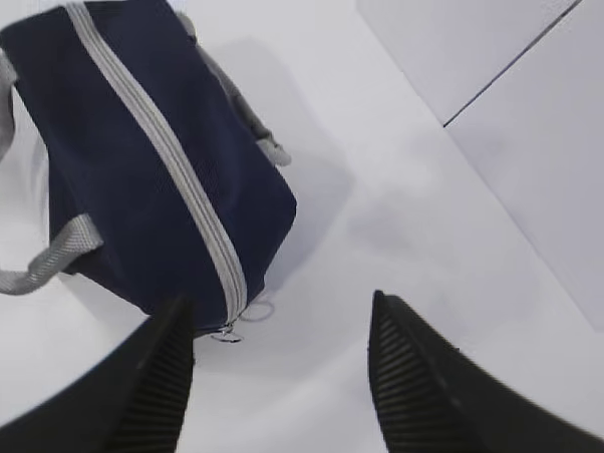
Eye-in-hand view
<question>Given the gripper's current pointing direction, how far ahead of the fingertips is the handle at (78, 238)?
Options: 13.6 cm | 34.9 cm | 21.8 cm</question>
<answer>13.6 cm</answer>
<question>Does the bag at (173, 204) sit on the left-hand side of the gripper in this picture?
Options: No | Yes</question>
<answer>Yes</answer>
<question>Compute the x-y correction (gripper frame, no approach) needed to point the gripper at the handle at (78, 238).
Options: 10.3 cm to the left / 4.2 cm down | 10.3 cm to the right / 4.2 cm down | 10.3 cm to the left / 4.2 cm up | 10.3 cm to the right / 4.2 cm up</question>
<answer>10.3 cm to the left / 4.2 cm down</answer>
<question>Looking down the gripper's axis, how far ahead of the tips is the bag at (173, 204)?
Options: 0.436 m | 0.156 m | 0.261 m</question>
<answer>0.156 m</answer>
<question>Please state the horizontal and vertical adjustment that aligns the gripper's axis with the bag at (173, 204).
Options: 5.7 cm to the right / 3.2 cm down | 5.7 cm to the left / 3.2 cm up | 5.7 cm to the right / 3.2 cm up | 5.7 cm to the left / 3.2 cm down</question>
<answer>5.7 cm to the left / 3.2 cm down</answer>
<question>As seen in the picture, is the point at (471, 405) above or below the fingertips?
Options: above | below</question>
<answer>below</answer>
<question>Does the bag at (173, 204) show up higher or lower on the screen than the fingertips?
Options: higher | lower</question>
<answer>higher</answer>
